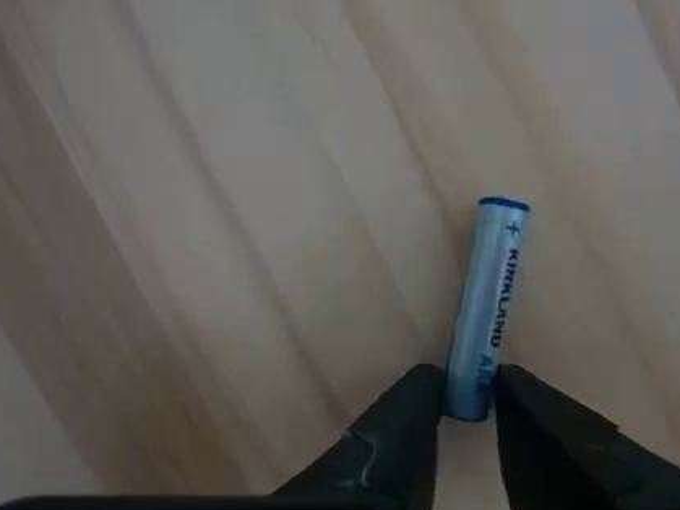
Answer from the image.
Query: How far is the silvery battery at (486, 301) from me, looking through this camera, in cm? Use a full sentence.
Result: The distance between the lens and the silvery battery at (486, 301) is 9.8 centimetres.
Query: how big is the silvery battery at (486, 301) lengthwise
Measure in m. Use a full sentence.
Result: Measured along its longest side, the silvery battery at (486, 301) is about 0.042 metres.
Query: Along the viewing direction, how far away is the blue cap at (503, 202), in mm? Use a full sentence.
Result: Looking through the camera, the blue cap at (503, 202) is about 97 millimetres away.
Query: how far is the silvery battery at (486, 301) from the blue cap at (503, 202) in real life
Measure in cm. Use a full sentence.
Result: The Euclidean distance from the blue cap at (503, 202) to the silvery battery at (486, 301) measures 1.9 centimetres.
